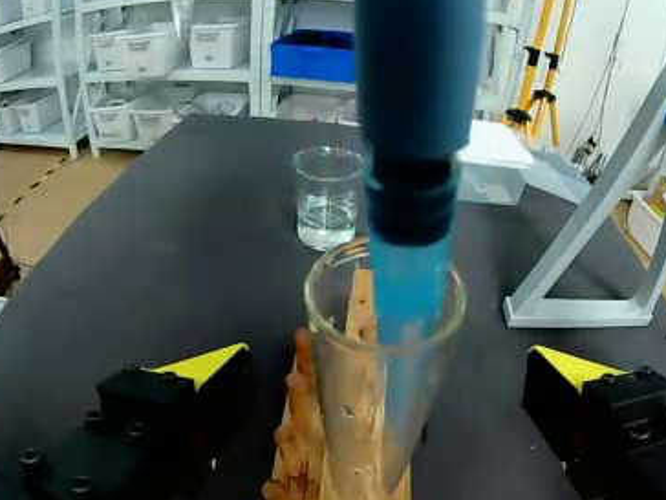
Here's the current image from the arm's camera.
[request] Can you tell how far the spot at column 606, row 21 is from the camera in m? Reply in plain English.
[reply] About 1.57 m from the camera.
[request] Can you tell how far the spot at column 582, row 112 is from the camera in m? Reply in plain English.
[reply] About 1.97 m from the camera.
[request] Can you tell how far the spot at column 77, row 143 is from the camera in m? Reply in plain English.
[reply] About 2.25 m from the camera.
